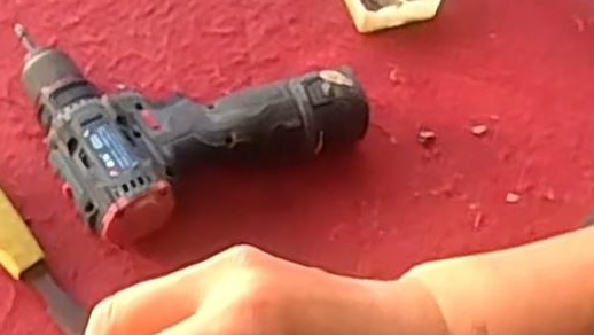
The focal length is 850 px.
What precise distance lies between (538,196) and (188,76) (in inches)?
10.15

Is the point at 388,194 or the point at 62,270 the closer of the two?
the point at 62,270

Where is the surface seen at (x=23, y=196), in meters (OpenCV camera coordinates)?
(-0.182, 0.019, 0.550)

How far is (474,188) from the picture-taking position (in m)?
0.60

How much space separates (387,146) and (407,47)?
0.09 m

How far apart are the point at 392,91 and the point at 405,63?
28 mm

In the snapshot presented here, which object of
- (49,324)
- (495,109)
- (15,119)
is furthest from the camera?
(495,109)

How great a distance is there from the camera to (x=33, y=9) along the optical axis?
62.1 centimetres

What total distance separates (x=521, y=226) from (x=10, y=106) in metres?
0.36

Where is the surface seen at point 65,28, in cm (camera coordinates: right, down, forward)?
(-17.2, -10.4, 61.9)

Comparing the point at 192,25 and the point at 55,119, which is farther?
the point at 192,25

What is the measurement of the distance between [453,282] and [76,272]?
11.62 inches

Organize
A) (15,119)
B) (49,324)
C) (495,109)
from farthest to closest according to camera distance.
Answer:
(495,109) > (15,119) > (49,324)

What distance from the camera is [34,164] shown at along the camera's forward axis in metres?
0.56

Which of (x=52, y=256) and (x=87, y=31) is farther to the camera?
(x=87, y=31)

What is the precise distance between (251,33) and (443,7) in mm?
152

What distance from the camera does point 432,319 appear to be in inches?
11.54

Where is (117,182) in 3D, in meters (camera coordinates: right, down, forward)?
(-0.108, 0.009, 0.504)

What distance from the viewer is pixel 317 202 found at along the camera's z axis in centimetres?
56.9

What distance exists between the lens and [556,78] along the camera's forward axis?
661 mm

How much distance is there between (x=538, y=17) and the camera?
690 millimetres

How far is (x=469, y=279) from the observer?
0.31 m

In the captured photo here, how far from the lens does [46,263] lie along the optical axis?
0.53 metres
